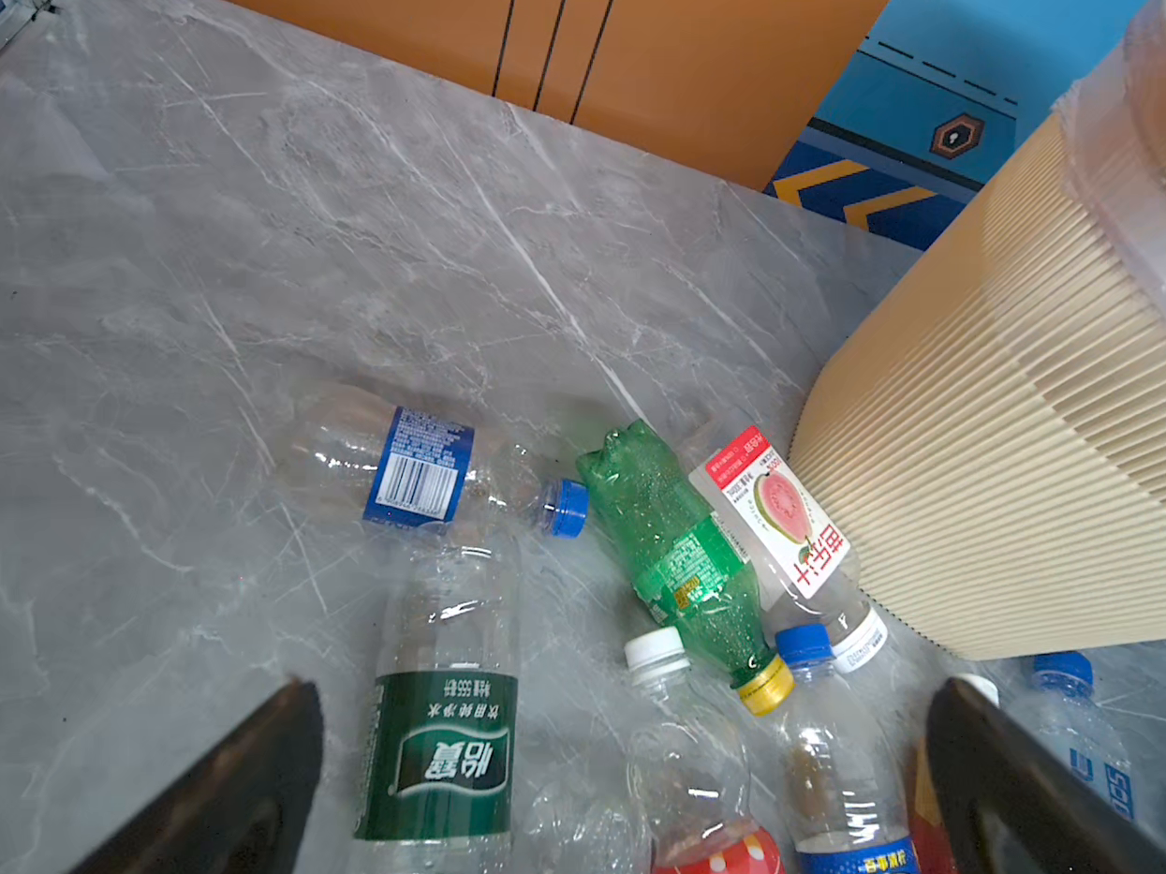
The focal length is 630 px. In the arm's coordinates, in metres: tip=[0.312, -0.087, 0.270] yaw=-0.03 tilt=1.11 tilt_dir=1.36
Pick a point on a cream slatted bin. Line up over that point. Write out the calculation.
Cream slatted bin: pixel (1016, 440)
Spot straight below the gripper: (442, 790)
Offset right in the picture ≈ 0.227 m
Offset up in the picture ≈ 0.127 m
Picture right, in the arm's axes = (cos(yaw), sin(yaw)) = (cos(-0.03), sin(-0.03)) = (1.000, -0.030)
Picture up, in the arm's axes = (-sin(yaw), cos(yaw)) = (0.030, 1.000)
Move = offset right × picture right + offset up × picture up = 0.227 × (1.000, -0.030) + 0.127 × (0.030, 1.000) = (0.231, 0.120) m
Goal = tip + move = (0.312, -0.087) + (0.231, 0.120) = (0.543, 0.033) m
Distance to move = √(0.231² + 0.120²) = 0.260 m
Already lined up (within 0.02 m)? 0.260 ≥ 0.02, so no
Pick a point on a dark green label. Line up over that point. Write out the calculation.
Dark green label: pixel (442, 742)
Spot straight below the gripper: (442, 790)
Offset right in the picture ≈ -0.002 m
Offset up in the picture ≈ 0.016 m
Picture right, in the arm's axes = (cos(yaw), sin(yaw)) = (cos(-0.03), sin(-0.03)) = (1.000, -0.030)
Picture up, in the arm's axes = (-sin(yaw), cos(yaw)) = (0.030, 1.000)
Move = offset right × picture right + offset up × picture up = -0.002 × (1.000, -0.030) + 0.016 × (0.030, 1.000) = (-0.002, 0.016) m
Goal = tip + move = (0.312, -0.087) + (-0.002, 0.016) = (0.310, -0.071) m
Distance to move = √((-0.002)² + 0.016²) = 0.016 m
Already lined up (within 0.02 m)? 0.016 < 0.02, so yes
